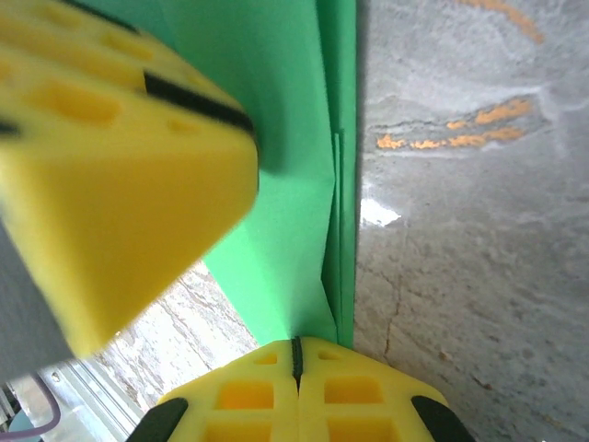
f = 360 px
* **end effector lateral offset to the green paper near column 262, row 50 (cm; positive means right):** -0.7
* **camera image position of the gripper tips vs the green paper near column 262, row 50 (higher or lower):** lower
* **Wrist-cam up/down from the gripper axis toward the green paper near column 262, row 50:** up
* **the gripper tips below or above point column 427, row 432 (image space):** above
